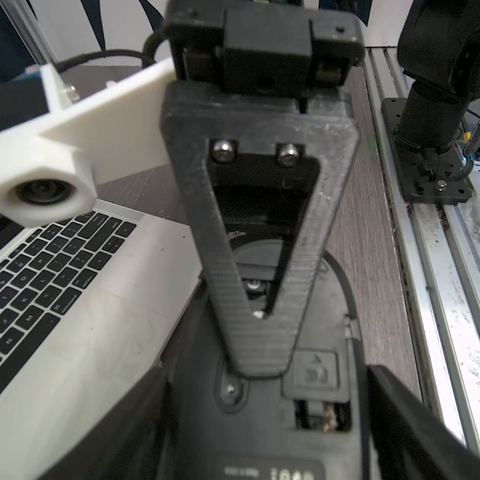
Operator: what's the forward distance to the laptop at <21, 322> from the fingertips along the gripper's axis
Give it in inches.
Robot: 4.2
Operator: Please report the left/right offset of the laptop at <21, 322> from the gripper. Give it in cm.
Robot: 20.2 to the left
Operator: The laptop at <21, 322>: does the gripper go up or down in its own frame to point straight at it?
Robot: down
